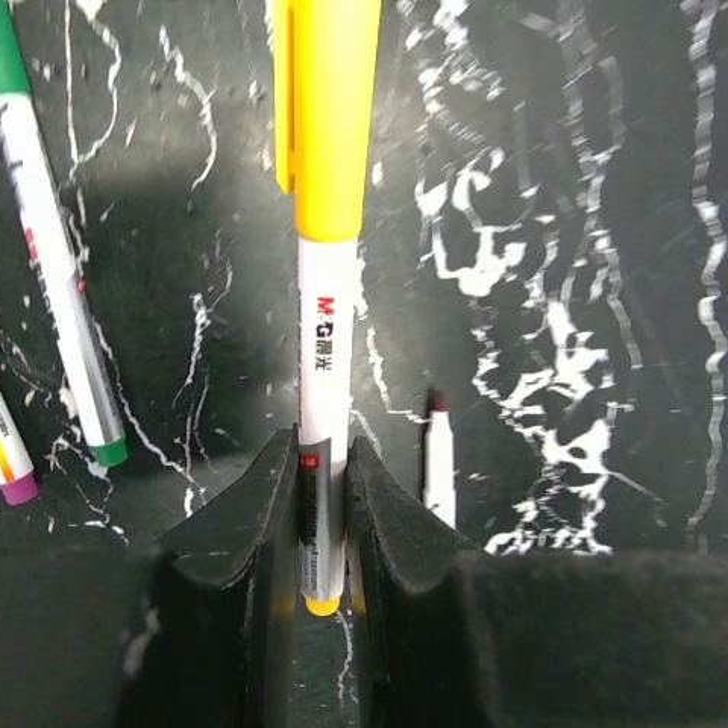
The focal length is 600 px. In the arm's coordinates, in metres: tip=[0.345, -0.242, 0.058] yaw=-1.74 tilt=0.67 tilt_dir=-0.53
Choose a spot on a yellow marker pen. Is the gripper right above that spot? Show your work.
Yellow marker pen: at (326, 38)
Spot straight below the gripper: (290, 395)
Gap right in the picture ≈ -0.013 m (as if seen from straight overhead; perspective puts the point's pixel right of the landing spot)
Gap up in the picture ≈ 0.078 m
Picture right, in the arm's axes = (cos(yaw), sin(yaw)) = (cos(-1.74), sin(-1.74)) = (-0.168, -0.986)
Picture up, in the arm's axes = (-sin(yaw), cos(yaw)) = (0.986, -0.168)
Move = gap right × picture right + gap up × picture up = -0.013 × (-0.168, -0.986) + 0.078 × (0.986, -0.168) = (0.079, 0.000) m
Target = tip + move = (0.345, -0.242) + (0.079, 0.000) = (0.424, -0.242) m
Distance to move = √(0.079² + 0.000²) = 0.079 m
Lined up (within 0.02 m)? 0.079 ≥ 0.02, so no
